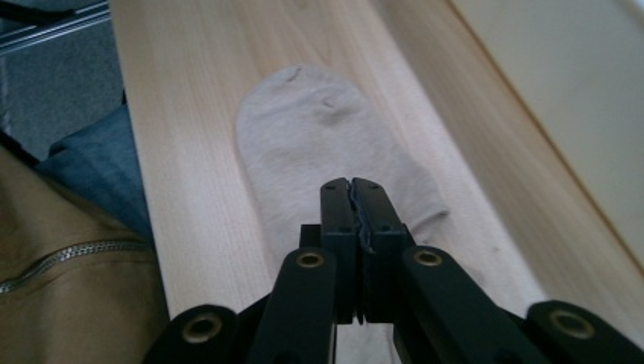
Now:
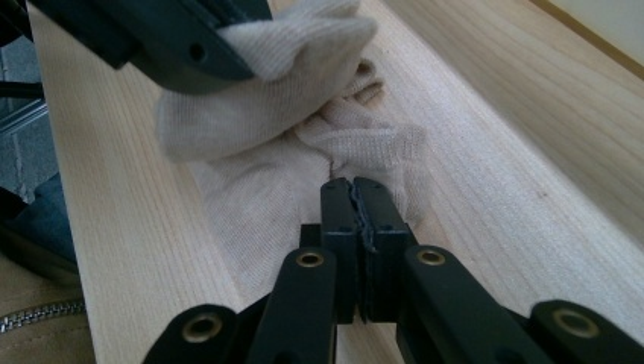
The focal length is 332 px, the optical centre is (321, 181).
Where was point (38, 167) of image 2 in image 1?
[26, 97]
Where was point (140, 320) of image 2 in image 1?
[195, 264]
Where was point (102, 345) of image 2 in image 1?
[165, 276]
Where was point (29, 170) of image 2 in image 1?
[16, 98]
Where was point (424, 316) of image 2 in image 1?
on the gripper
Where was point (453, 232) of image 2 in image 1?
hidden
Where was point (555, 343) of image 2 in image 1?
on the gripper
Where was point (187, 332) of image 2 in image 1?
on the gripper
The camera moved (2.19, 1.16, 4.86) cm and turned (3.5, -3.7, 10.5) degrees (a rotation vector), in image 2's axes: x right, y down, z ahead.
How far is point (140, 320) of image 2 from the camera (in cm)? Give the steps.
Same point in image 1: (195, 264)
Lens distortion: small
With the camera's turn undone = (195, 264) rotated by (-3.5, 3.7, -10.5) degrees = (236, 304)
Shift in x = 236 - 140 = 96 px
Pixels from centre = 236 - 321 = -85 px
Depth = (focal length * move right - pixels from centre * move ahead) / shift = (332 * 2.19 - (-85) * 4.86) / 96 = (727.08 - (-413.1)) / 96 = 1140.18 / 96 = 11.9 cm
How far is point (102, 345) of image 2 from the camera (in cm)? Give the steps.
Same point in image 1: (165, 276)
Lens distortion: small
With the camera's turn undone = (165, 276) rotated by (-3.5, 3.7, -10.5) degrees = (209, 320)
Shift in x = 209 - 102 = 107 px
Pixels from centre = 209 - 321 = -112 px
Depth = (focal length * move right - pixels from centre * move ahead) / shift = (332 * 2.19 - (-112) * 4.86) / 107 = (727.08 - (-544.32)) / 107 = 1271.4 / 107 = 11.9 cm
